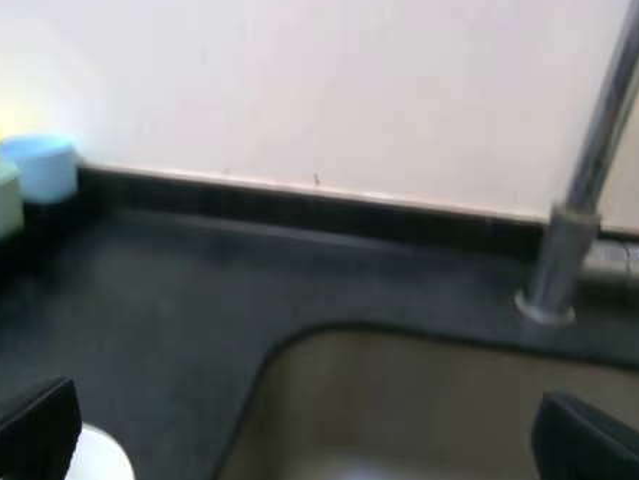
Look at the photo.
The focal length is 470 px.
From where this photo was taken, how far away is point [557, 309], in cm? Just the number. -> 37.9
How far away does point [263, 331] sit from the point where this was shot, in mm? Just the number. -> 356
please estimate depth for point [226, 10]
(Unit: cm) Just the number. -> 43.7
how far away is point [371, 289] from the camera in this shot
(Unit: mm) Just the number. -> 412
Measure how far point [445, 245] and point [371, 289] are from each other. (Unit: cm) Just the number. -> 11.2
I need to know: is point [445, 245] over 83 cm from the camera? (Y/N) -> N
